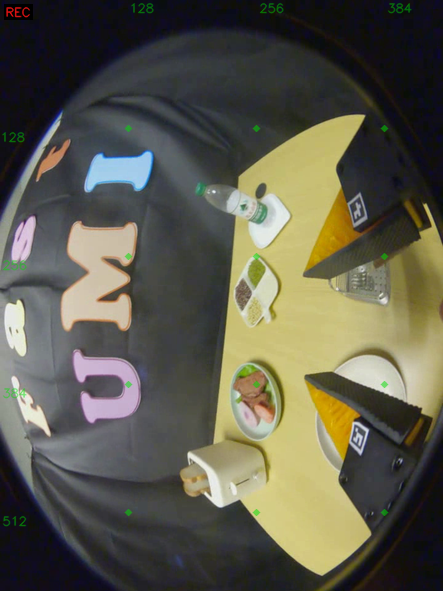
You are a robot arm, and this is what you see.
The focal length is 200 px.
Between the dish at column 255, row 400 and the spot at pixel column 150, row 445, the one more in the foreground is the dish at column 255, row 400.
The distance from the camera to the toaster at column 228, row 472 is 34.0 centimetres.
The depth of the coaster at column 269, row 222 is 47.2 centimetres.
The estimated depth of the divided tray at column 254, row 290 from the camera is 51.9 centimetres.
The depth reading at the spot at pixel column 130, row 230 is 56.8 centimetres.
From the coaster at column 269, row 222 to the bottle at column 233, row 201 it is 12.3 centimetres.
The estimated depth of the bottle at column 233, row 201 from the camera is 41.1 centimetres.
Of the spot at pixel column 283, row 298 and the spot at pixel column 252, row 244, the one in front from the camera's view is the spot at pixel column 283, row 298.
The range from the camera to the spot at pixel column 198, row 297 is 71.6 centimetres.
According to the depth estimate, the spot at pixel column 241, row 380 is 50.9 centimetres from the camera.
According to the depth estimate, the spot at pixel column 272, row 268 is 48.3 centimetres from the camera.
